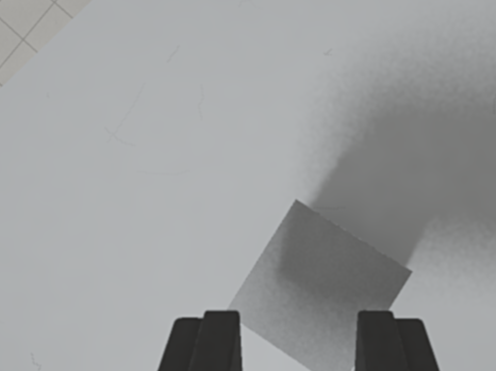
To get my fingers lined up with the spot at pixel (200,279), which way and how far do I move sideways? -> left 0.037 m
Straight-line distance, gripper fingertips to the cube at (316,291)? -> about 0.043 m
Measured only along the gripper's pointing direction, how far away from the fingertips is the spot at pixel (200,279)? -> about 0.082 m
